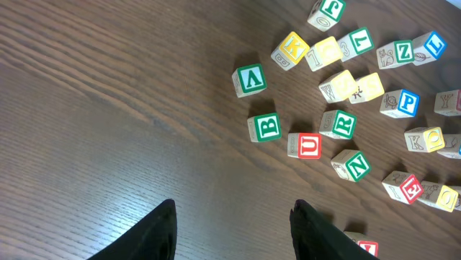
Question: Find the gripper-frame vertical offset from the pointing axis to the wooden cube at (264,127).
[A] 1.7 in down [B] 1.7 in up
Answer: A

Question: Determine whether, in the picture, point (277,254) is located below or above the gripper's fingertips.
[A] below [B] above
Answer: A

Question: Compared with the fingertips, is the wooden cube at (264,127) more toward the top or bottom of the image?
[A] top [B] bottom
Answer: A

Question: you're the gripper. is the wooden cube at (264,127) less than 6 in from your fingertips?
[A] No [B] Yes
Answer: A

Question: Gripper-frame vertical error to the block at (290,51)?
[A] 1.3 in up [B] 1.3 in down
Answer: A

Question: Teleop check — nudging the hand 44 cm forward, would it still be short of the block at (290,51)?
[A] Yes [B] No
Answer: B

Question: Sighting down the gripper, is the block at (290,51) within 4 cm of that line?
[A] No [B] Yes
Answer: A

